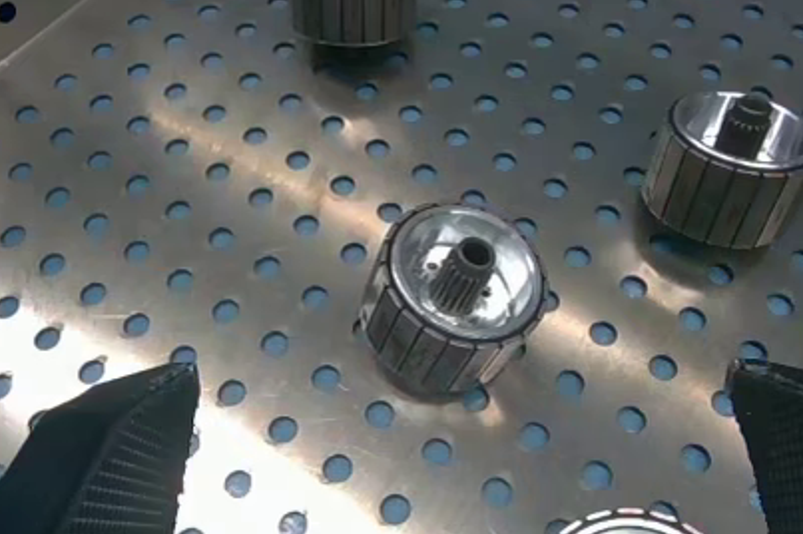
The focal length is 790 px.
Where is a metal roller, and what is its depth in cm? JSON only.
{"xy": [736, 158], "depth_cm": 18.9}
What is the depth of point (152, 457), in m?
0.085
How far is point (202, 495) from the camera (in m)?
0.183
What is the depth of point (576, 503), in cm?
18.0
